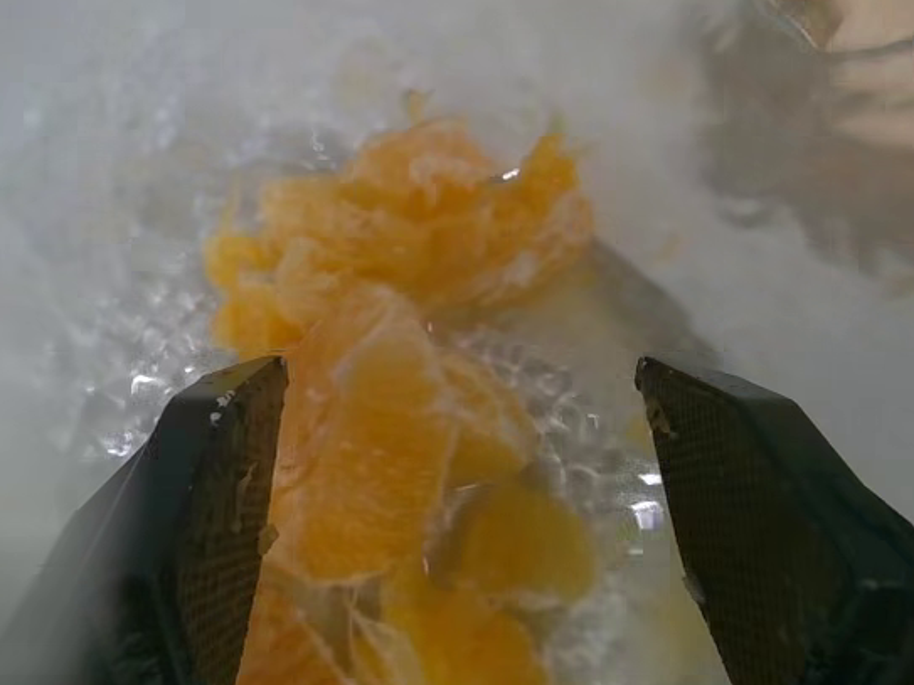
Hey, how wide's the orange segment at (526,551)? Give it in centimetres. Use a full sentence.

The span of the orange segment at (526,551) from edge to edge is 2.6cm.

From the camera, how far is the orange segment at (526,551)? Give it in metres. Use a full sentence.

The range from the camera to the orange segment at (526,551) is 0.106m.

